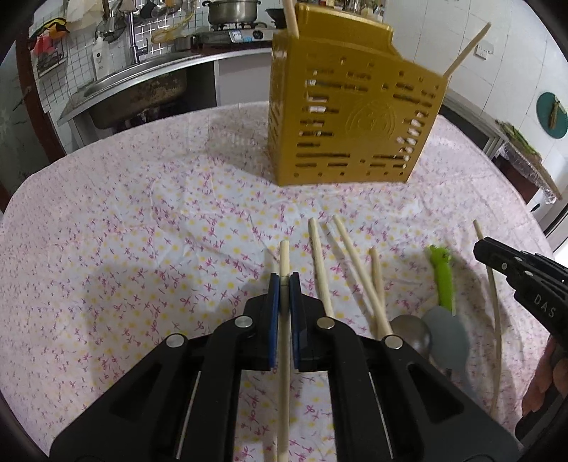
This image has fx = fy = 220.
Q1. distance from camera to pixel column 267, row 230? Use cm. Tell me briefly.
A1. Maybe 16.8 centimeters.

Q2. distance from camera to pixel column 220, row 157? Use cm. Tell me briefly.
A2. Maybe 21.6 centimeters.

Q3. distance from camera to pixel column 378, row 272? Use cm. Tell me briefly.
A3. Maybe 15.1 centimeters.

Q4. distance from camera to pixel column 114, row 347? Use cm. Tell me briefly.
A4. Maybe 9.9 centimeters.

Q5. distance from camera to pixel column 184, row 162? Use cm. Tell me briefly.
A5. Maybe 20.8 centimeters.

Q6. distance from camera to pixel column 117, row 258? Use cm. Tell me briefly.
A6. Maybe 13.9 centimeters.

Q7. What depth would a depth sensor at the camera report for pixel column 443, row 271? Use cm. Tell me briefly.
A7. I'd say 14.5 centimeters.

